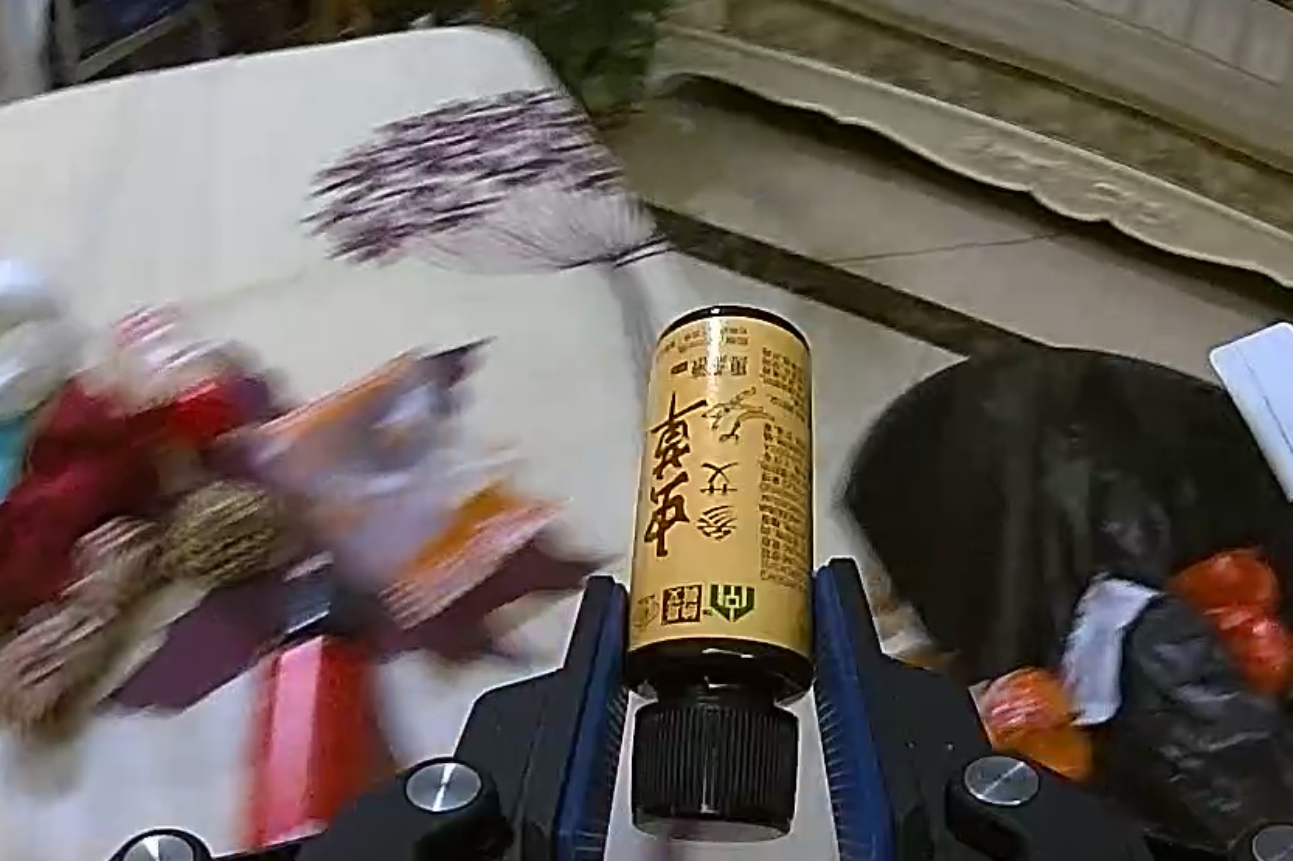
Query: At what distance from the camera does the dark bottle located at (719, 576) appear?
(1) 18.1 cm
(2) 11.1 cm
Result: 2
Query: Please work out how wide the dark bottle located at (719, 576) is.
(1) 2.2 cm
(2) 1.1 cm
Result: 1
